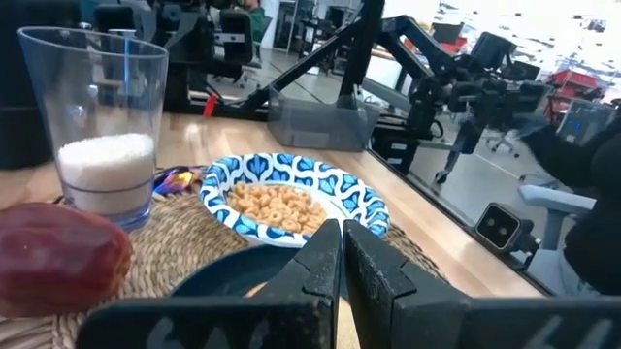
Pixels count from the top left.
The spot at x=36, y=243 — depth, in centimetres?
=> 16.4 cm
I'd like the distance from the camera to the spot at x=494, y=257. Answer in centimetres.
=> 36.9 cm
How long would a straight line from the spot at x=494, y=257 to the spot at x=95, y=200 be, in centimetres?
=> 40.4 cm
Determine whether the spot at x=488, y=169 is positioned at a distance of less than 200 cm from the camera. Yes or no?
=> no
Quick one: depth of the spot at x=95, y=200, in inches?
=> 8.5 in
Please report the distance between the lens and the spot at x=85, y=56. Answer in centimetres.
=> 18.3 cm
